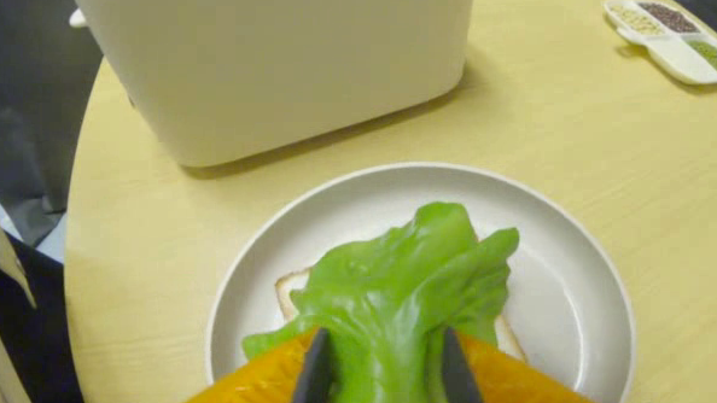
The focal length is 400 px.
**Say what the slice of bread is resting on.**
The slice of bread is resting on a plate.

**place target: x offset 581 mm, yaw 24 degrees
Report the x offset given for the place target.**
581 mm

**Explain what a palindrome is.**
A palindrome is a word or phrase that reads the same forwards and backwards.

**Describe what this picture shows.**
A gripper with orange fingers is at a green lettuce leaf over bread on a pale plate, with a white boxy appliance and a divided dish on a light wooden table.

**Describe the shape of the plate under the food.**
The plate under the food is round.

**How far off is the leafy greens located at (390, 303) from whoever took this picture?**
About 14 cm

